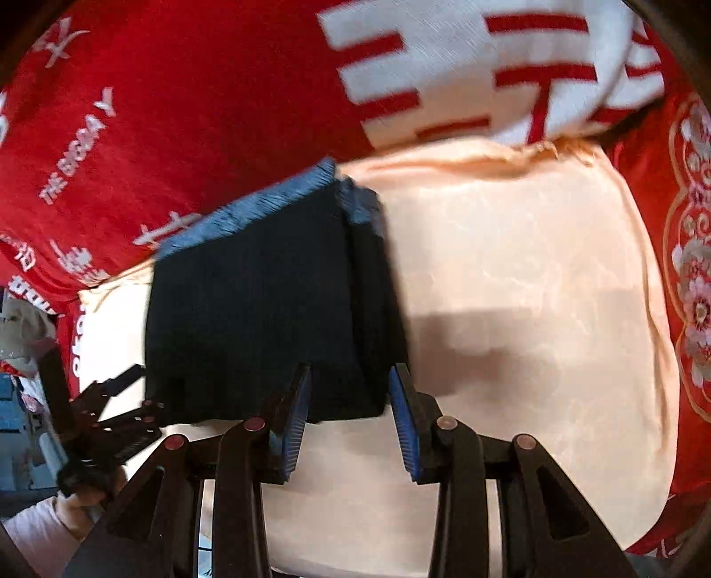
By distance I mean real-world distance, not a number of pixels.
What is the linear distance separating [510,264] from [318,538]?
1.037 ft

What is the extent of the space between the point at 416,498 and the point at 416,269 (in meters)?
0.199

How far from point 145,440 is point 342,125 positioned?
0.314 m

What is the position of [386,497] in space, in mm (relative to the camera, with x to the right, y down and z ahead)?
(31, 165, 190)

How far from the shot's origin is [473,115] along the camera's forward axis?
0.604ft

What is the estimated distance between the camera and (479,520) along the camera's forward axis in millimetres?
40

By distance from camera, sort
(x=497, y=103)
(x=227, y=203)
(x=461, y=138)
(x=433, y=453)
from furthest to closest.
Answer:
(x=227, y=203)
(x=461, y=138)
(x=497, y=103)
(x=433, y=453)

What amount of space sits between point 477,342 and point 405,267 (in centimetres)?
8.9

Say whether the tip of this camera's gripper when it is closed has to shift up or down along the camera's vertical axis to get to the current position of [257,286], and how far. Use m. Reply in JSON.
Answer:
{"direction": "up", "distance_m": 0.050}

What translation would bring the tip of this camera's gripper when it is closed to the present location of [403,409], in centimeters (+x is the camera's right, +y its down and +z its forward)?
(1.8, 0.2, -3.7)

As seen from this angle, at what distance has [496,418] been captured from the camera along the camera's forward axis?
0.586 ft

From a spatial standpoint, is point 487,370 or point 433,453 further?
point 487,370

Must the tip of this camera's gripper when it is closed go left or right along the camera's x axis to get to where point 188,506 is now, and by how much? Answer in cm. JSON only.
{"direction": "left", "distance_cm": 4.4}

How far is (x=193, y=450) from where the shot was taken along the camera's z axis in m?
0.067

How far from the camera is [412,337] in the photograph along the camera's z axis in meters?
0.220

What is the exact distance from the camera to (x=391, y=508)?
18.6cm

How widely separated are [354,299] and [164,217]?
285 millimetres

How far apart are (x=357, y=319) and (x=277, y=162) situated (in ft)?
0.588

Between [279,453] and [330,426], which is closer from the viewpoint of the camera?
[279,453]

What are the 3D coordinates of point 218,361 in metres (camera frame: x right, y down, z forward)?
(-0.111, 0.049, 0.209)

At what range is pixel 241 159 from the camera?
0.748 ft

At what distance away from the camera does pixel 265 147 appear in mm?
219

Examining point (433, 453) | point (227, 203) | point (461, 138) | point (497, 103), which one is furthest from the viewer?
point (227, 203)

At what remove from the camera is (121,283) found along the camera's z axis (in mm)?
427

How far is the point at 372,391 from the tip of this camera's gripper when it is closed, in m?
0.039

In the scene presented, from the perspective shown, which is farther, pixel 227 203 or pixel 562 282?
pixel 227 203

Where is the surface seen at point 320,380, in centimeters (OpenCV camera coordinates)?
(-1.9, 4.9, 17.0)
